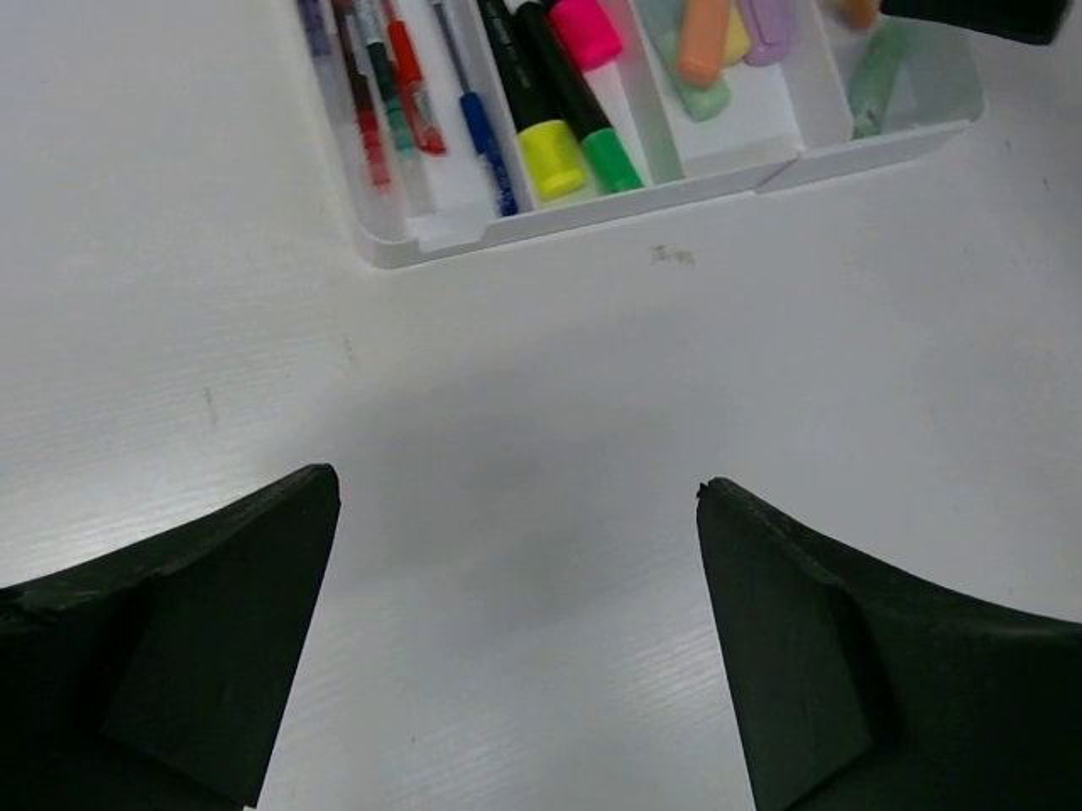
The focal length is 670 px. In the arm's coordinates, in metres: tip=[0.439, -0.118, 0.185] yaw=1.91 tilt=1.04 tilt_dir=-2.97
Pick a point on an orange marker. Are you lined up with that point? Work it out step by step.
Orange marker: pixel (700, 59)
Where the gripper would land, going straight down: (430, 494)
Offset right in the picture ≈ 0.120 m
Offset up in the picture ≈ 0.213 m
Picture right, in the arm's axes = (cos(yaw), sin(yaw)) = (cos(1.91), sin(1.91)) = (-0.333, 0.943)
Picture up, in the arm's axes = (-sin(yaw), cos(yaw)) = (-0.943, -0.333)
Move = offset right * picture right + offset up * picture up = 0.120 * (-0.333, 0.943) + 0.213 * (-0.943, -0.333) = (-0.241, 0.042) m
Goal = tip + move = (0.439, -0.118) + (-0.241, 0.042) = (0.198, -0.076) m
Distance to move = sqrt((-0.241)^2 + 0.042^2) = 0.245 m
Lined up (within 0.02 m)? 0.245 >= 0.02, so no
